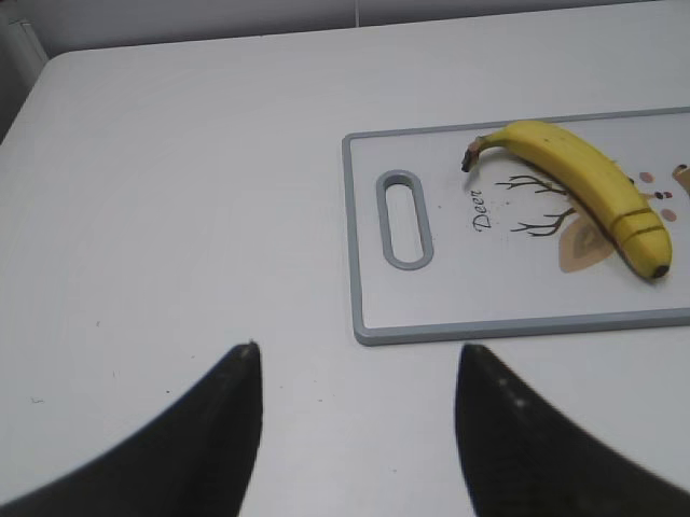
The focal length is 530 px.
In this image, which is closer: the point at (441, 275) or the point at (395, 49)?
Answer:
point at (441, 275)
Give the 3D distance separating the point at (441, 275) and the point at (575, 28). I need it in millimetres.
Answer:
394
how far away is the point at (575, 28) from the camera in this shot
I need it in millimetres.
Answer:
614
